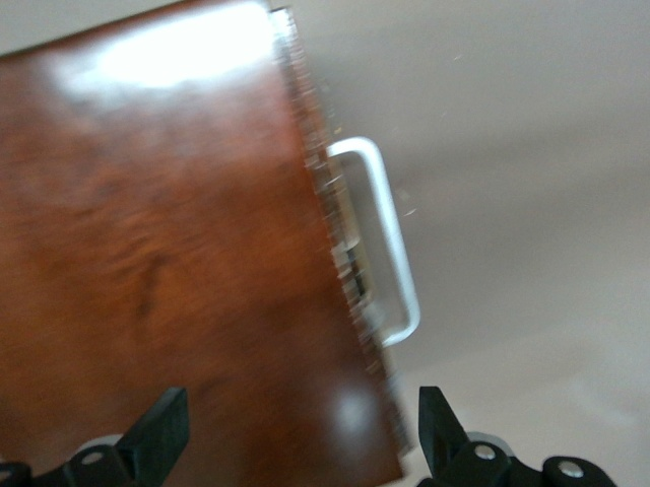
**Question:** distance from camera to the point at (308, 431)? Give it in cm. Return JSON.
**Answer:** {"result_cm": 27.7}

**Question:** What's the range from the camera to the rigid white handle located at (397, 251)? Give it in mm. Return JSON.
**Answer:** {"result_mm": 465}

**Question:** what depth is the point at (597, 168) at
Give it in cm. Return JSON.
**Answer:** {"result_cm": 45.5}

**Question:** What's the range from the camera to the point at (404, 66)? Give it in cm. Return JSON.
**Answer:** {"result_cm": 39.7}

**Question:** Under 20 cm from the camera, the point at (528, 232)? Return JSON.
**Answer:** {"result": false}

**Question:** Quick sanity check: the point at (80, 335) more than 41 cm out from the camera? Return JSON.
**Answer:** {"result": false}

